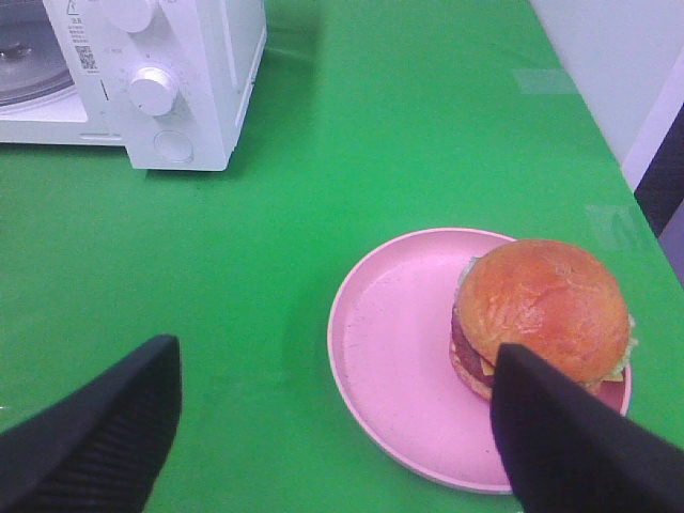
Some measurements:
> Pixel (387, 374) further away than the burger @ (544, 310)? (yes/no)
yes
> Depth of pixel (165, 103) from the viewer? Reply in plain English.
Looking through the camera, pixel (165, 103) is about 44.2 cm away.
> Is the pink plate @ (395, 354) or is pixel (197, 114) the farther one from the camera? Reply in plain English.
Of the pink plate @ (395, 354) and pixel (197, 114), the camera is farther from pixel (197, 114).
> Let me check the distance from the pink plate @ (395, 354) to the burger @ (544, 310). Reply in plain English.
The direct distance between the pink plate @ (395, 354) and the burger @ (544, 310) works out to 12.0 cm.
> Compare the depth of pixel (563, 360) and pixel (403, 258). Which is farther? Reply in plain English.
Comparing how far pixel (563, 360) and pixel (403, 258) are from the camera, the farther is pixel (403, 258).
